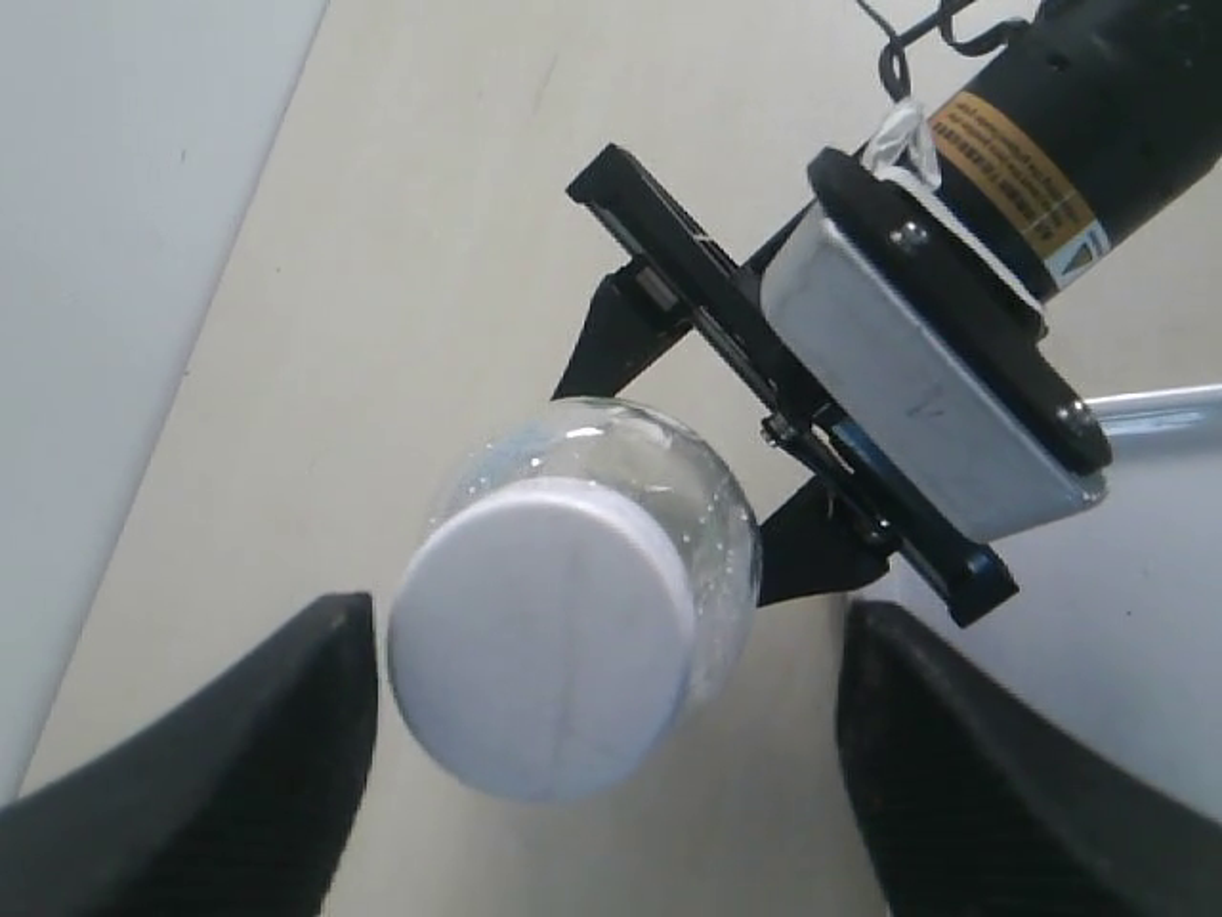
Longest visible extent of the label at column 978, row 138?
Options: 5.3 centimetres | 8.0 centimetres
5.3 centimetres
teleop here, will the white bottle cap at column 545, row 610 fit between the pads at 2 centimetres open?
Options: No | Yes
No
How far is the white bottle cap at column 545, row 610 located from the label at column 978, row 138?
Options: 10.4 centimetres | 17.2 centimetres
17.2 centimetres
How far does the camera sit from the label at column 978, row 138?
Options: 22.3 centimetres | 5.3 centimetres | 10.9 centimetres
22.3 centimetres
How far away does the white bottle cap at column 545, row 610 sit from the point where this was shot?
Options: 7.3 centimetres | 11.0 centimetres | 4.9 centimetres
11.0 centimetres
